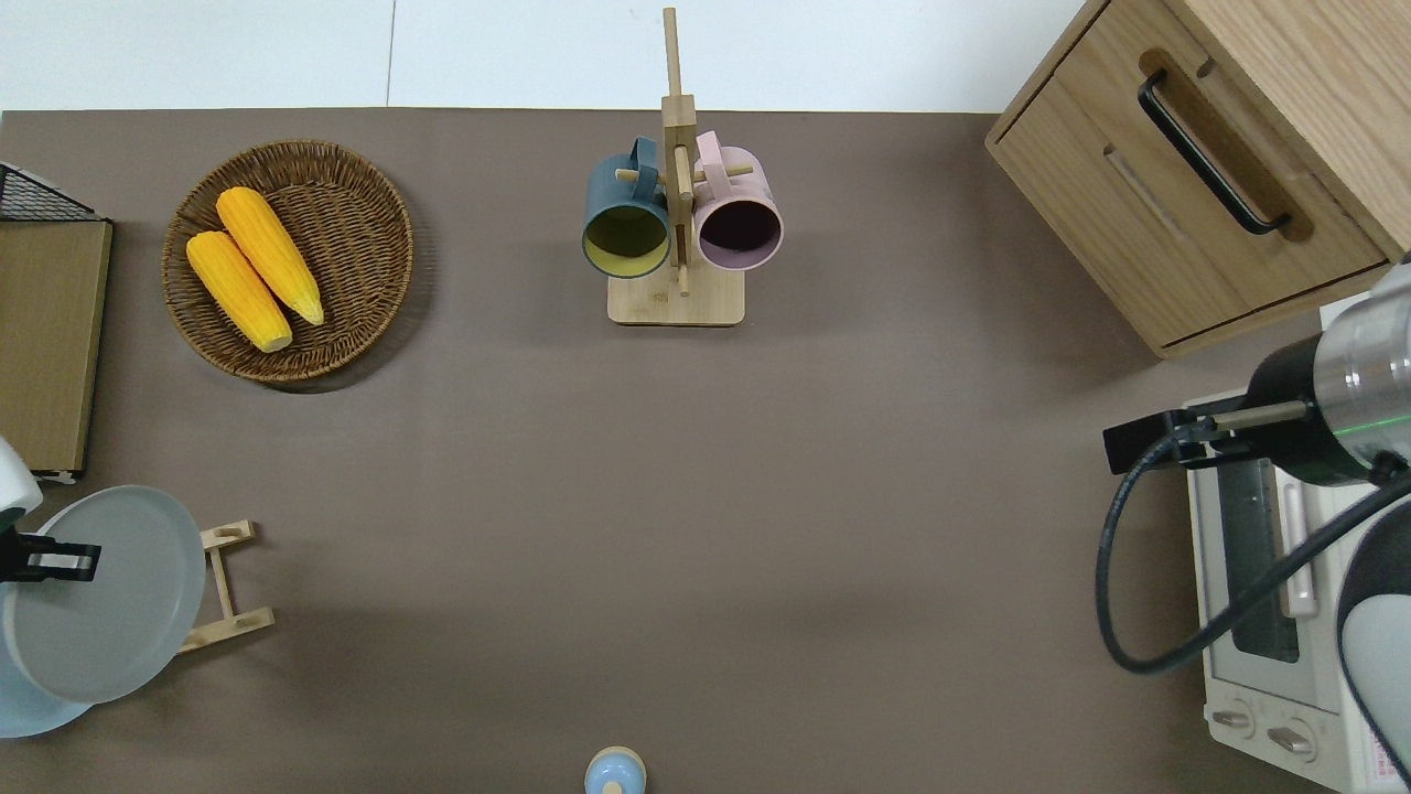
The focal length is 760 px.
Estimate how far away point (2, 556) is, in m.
0.506
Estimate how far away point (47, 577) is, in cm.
57.7
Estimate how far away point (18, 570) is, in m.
0.522
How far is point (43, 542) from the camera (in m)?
0.569
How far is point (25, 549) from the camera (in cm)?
52.7
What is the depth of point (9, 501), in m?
0.459
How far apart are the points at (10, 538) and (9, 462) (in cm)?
8.4
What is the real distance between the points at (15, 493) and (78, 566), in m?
0.119
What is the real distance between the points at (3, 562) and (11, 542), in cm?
1.4
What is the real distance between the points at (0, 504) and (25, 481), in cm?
1.7
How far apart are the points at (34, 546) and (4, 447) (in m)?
0.103
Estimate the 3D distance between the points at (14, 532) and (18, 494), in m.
0.087
